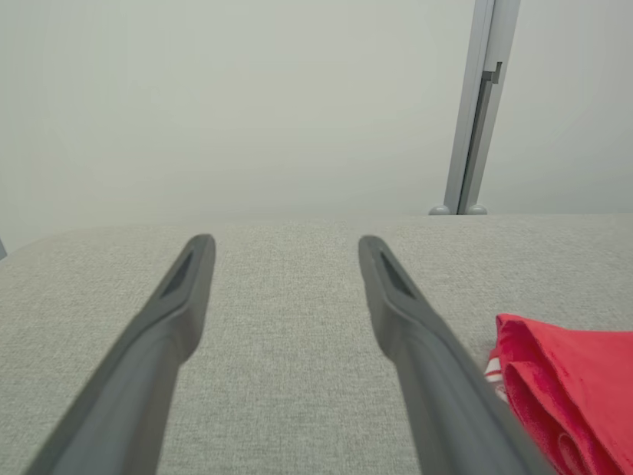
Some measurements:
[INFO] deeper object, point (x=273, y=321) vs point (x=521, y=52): point (x=521, y=52)
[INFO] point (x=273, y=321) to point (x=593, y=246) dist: 320 millimeters
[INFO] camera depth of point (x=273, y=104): 662 millimeters
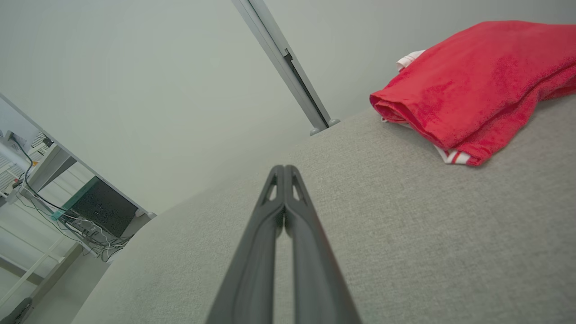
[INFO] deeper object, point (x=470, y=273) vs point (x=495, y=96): point (x=495, y=96)
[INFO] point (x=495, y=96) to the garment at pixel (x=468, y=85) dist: 30 millimeters
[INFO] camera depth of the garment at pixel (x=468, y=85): 220 millimeters
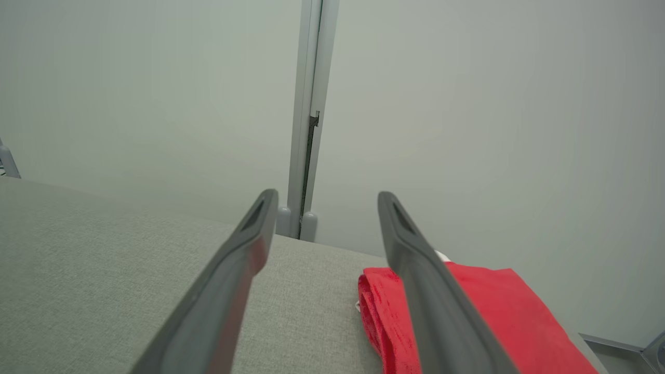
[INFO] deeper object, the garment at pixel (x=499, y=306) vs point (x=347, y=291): point (x=347, y=291)
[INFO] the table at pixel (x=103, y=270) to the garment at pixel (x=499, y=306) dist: 421 millimeters
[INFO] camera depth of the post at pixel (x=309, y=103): 565 millimeters
